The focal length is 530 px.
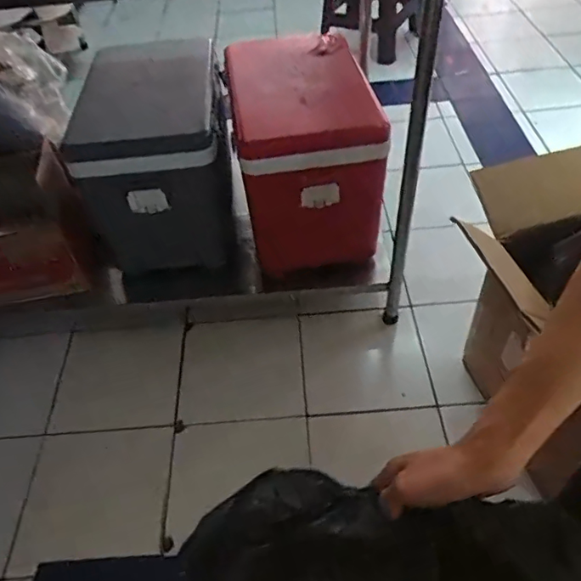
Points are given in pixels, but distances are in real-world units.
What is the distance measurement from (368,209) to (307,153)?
0.23m

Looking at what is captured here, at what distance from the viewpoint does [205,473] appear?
121.5 centimetres

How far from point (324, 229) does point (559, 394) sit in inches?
34.36

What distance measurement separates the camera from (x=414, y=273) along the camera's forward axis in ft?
3.98

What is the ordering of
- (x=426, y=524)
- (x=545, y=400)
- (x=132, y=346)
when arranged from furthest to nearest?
(x=132, y=346) → (x=426, y=524) → (x=545, y=400)

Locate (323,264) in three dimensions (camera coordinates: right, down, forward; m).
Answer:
(0.081, -0.064, 1.314)

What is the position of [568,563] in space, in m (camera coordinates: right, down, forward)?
(0.220, 0.216, 0.421)

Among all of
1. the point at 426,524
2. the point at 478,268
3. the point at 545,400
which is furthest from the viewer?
the point at 478,268

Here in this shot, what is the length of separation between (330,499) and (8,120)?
126.4 centimetres

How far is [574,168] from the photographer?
1.07 meters

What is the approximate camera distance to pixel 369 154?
1.12m

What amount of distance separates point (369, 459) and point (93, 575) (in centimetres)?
63.0

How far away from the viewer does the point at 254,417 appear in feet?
4.08

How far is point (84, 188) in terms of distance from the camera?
111.7 cm

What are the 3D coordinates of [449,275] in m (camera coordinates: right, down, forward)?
(0.371, -0.035, 1.244)

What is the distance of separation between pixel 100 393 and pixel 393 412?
73.0 cm

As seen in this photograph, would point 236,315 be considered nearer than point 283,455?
No

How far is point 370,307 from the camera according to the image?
4.528 ft

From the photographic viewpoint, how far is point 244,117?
1441mm

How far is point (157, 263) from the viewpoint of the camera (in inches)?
54.59

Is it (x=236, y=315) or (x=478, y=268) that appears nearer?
(x=478, y=268)

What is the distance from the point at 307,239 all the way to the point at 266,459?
516 millimetres
